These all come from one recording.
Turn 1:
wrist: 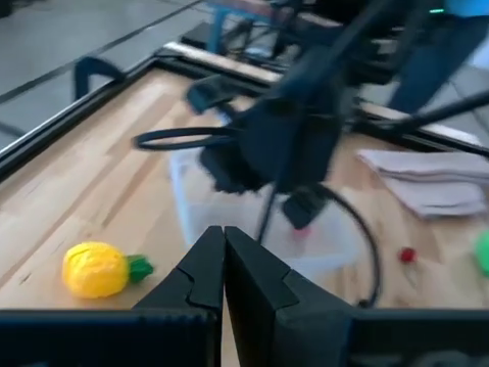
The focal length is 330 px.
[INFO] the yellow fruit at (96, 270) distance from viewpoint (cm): 27.8
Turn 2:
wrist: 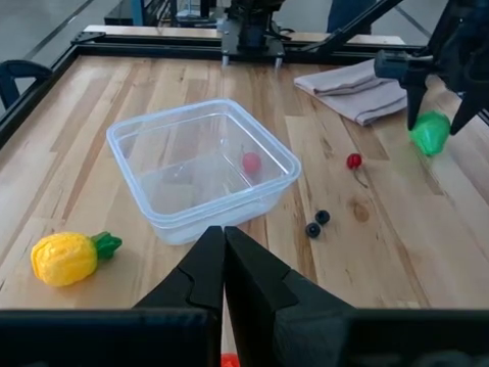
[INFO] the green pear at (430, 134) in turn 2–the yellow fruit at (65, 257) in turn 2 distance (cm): 46.7
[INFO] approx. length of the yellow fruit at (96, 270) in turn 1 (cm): 8.1
